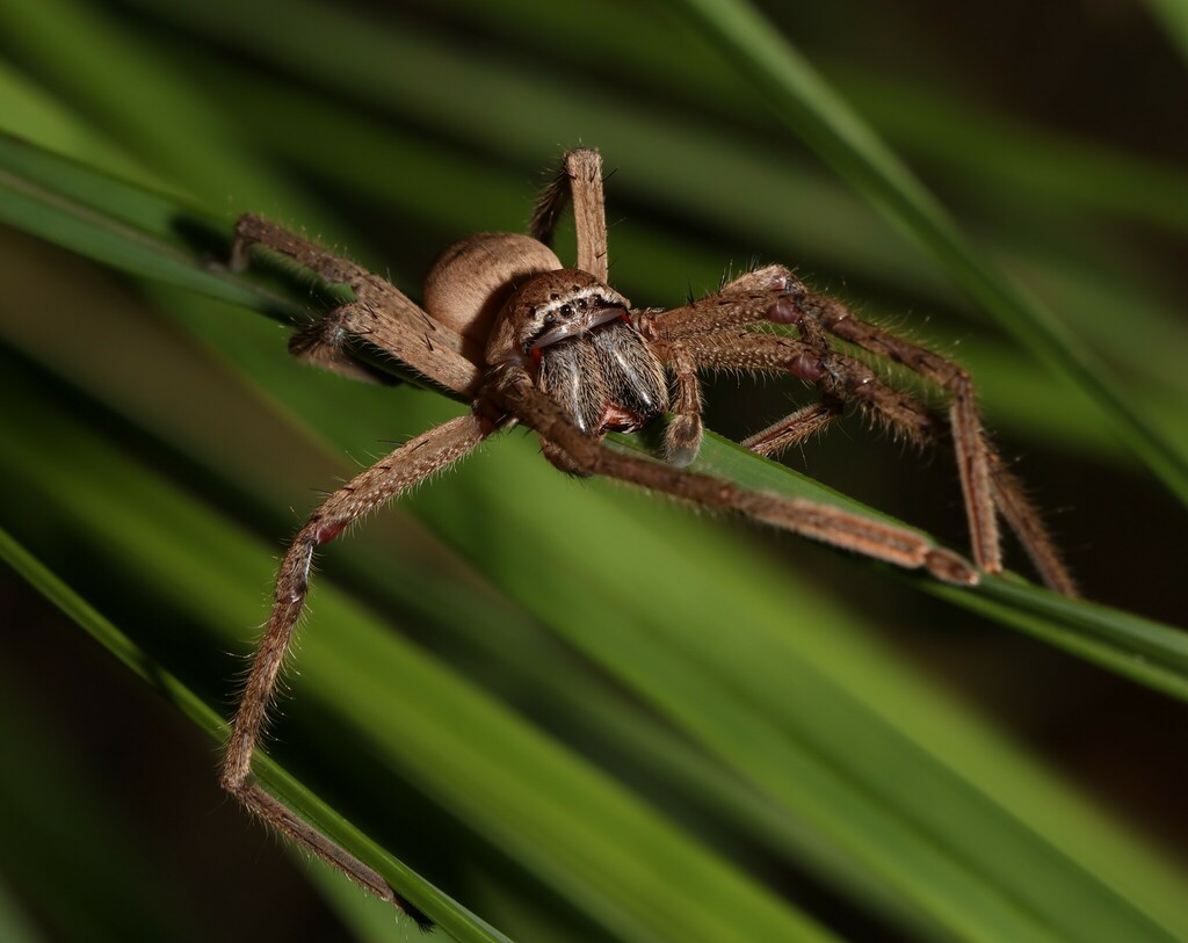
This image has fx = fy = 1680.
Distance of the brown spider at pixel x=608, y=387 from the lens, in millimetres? 141 mm
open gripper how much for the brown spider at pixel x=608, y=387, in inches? 2.6 in
